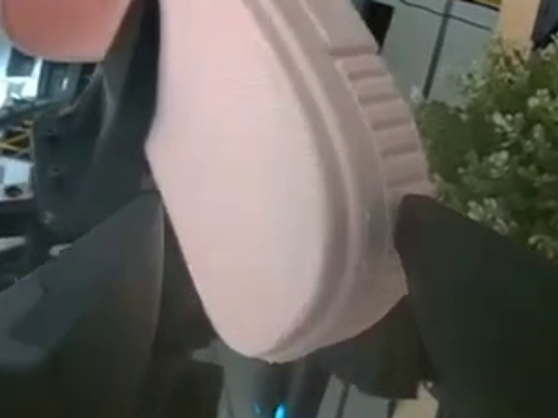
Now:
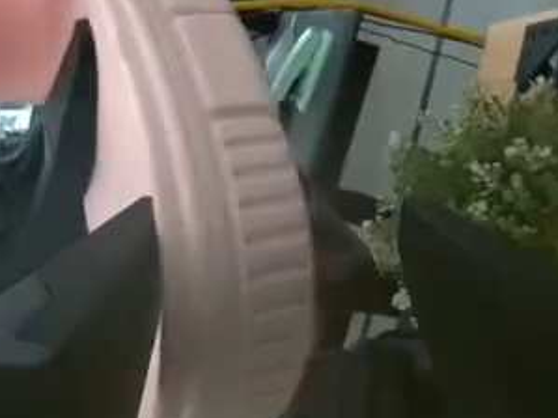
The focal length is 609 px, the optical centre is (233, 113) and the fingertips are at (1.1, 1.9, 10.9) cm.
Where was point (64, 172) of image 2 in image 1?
[126, 122]
